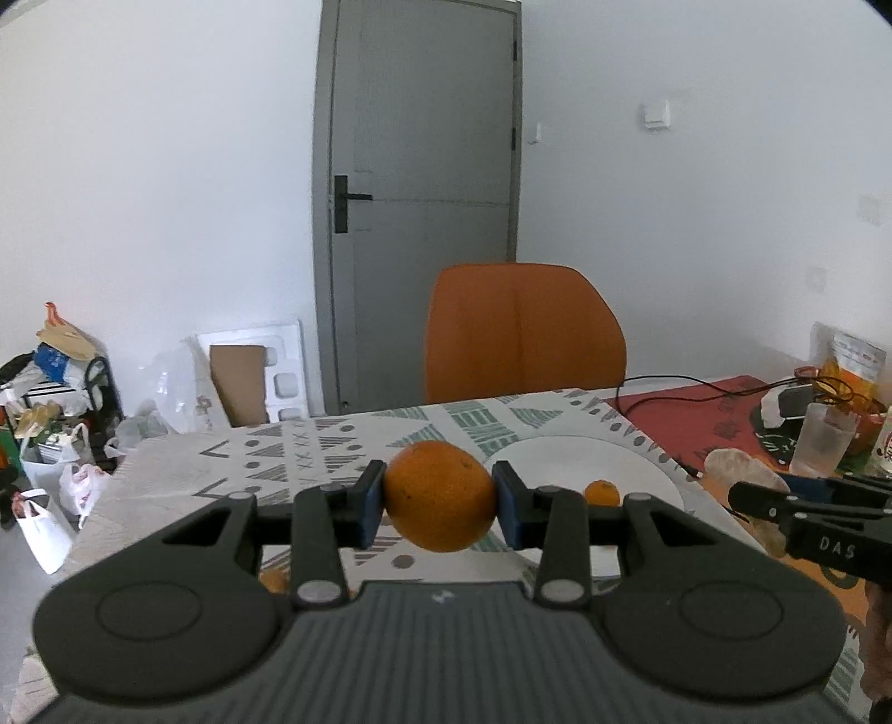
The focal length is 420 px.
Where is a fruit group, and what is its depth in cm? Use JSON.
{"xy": [438, 491], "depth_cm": 12.3}
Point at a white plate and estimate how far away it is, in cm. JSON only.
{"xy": [571, 463], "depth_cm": 44.2}
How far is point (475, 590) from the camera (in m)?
0.060
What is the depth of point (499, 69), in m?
1.500
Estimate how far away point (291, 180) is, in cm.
145.7
